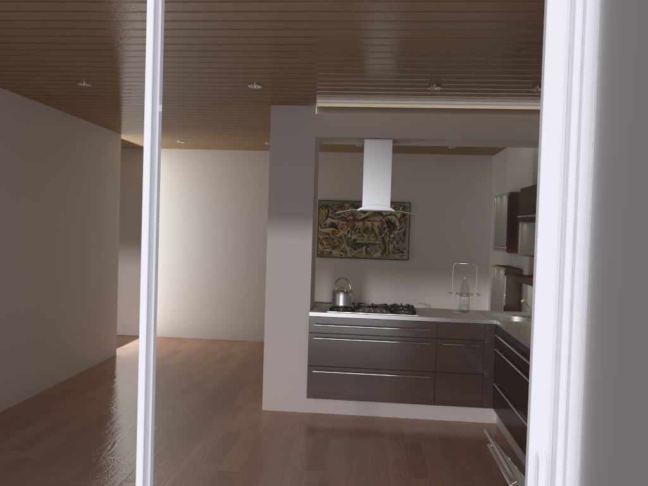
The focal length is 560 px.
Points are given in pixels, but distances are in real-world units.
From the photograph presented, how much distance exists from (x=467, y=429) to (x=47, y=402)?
12.1 ft

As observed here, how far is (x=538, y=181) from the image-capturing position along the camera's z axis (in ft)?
4.84

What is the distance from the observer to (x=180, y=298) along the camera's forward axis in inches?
317

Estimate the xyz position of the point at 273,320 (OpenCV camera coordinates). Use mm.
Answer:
(-445, 686, 4968)

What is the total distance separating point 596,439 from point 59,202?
534 centimetres

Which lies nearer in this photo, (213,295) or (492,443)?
(492,443)

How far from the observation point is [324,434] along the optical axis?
4.45m

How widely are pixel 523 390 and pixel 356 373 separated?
1446 millimetres

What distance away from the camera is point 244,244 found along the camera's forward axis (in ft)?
26.1

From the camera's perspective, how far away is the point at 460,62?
3.53 m

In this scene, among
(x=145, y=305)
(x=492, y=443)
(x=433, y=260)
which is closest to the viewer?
(x=145, y=305)

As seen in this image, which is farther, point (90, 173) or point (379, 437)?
point (90, 173)

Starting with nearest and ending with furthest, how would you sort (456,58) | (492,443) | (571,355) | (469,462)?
(571,355)
(492,443)
(456,58)
(469,462)

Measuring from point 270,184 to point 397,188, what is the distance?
3.20 m

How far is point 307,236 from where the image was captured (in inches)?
194

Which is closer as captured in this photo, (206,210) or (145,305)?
(145,305)

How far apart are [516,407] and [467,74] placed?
237 cm

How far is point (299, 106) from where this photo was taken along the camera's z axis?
16.1 ft

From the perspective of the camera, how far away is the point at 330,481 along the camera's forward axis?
11.9ft

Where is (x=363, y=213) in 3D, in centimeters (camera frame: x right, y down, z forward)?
(55, -41, 780)

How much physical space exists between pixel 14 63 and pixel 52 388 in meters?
3.12

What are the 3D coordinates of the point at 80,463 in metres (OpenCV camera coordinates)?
(-1.64, 1.48, 3.77)

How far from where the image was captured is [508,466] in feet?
7.74
